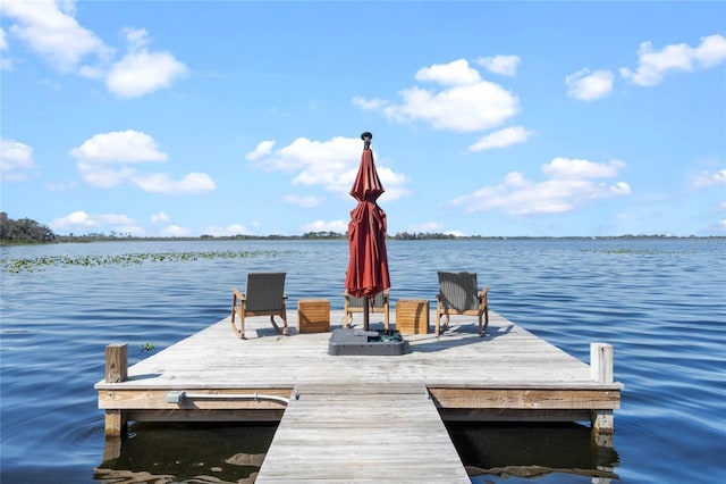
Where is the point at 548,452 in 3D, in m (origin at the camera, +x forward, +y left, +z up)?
(5.89, -2.05, -2.33)

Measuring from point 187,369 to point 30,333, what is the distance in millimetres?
8976

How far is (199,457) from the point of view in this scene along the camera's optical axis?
5742 millimetres

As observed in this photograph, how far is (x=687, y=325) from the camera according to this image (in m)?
13.8

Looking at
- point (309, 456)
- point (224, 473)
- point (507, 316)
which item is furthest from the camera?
point (507, 316)

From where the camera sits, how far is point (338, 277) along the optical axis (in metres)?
27.6

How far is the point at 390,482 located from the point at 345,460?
0.44 meters

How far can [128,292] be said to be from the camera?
20.9m

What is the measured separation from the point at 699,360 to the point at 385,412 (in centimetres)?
810

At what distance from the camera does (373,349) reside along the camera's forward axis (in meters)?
7.10

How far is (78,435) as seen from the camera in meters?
6.45

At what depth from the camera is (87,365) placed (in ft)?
32.1

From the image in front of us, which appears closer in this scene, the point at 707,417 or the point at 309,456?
the point at 309,456

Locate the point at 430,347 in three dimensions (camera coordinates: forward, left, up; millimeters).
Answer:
(7758, -983, -1529)

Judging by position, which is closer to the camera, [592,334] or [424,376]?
[424,376]

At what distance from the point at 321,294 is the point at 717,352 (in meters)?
12.4

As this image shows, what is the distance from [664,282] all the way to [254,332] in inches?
896

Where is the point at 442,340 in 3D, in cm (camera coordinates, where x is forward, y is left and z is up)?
(827, -124, -152)

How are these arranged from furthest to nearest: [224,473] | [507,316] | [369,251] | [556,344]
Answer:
[507,316] → [556,344] → [369,251] → [224,473]

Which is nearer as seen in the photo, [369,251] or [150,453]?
[150,453]

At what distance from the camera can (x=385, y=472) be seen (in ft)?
12.3

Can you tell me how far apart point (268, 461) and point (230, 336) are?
16.1 feet

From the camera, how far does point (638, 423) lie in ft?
22.7
